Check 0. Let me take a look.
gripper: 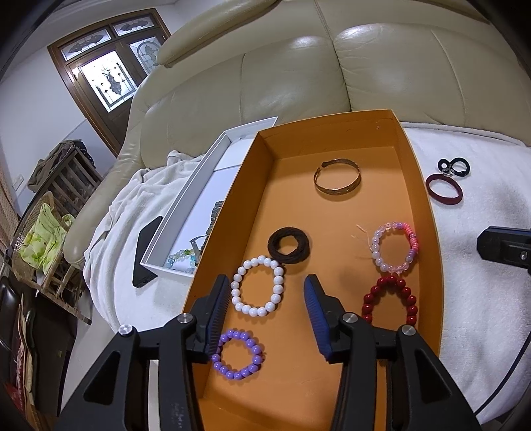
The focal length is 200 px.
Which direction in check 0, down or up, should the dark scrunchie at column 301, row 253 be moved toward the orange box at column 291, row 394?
down
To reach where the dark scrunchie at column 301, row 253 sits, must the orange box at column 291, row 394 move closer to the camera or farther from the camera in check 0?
farther
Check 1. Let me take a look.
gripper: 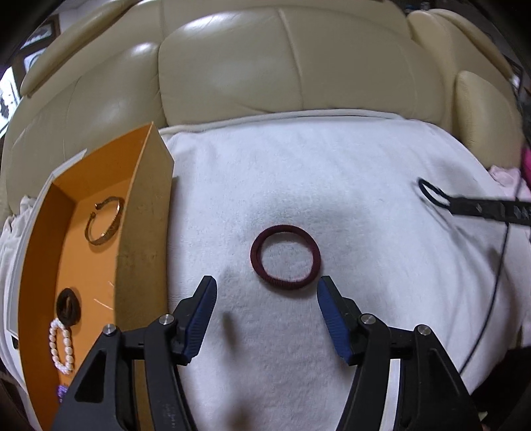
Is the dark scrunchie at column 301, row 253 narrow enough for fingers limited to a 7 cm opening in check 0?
yes
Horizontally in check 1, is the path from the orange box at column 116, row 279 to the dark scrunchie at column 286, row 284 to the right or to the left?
right
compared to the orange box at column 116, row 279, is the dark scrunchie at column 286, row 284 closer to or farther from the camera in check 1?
farther
